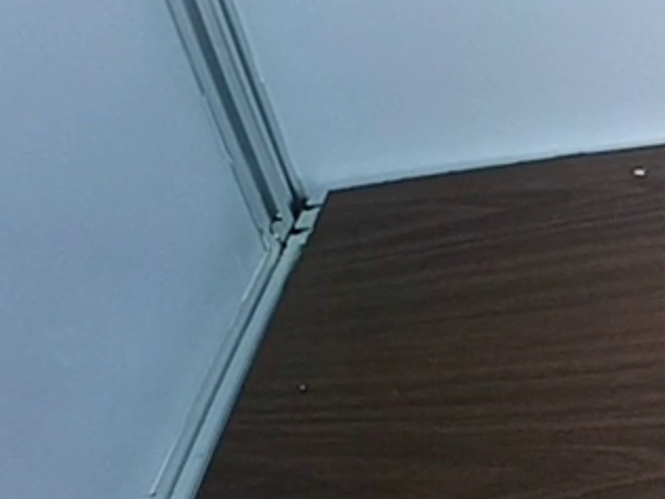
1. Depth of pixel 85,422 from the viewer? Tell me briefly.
Depth: 30.0cm.
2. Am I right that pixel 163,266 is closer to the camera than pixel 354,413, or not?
nope
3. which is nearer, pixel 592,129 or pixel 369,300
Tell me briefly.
Pixel 369,300 is nearer.
